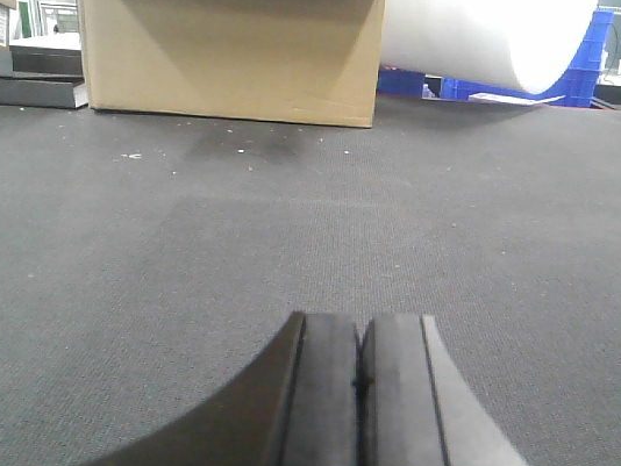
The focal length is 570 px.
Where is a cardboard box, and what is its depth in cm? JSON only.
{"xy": [284, 49], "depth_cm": 89.0}
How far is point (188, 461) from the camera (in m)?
0.07
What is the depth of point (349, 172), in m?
0.71
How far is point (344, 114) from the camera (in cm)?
93.8
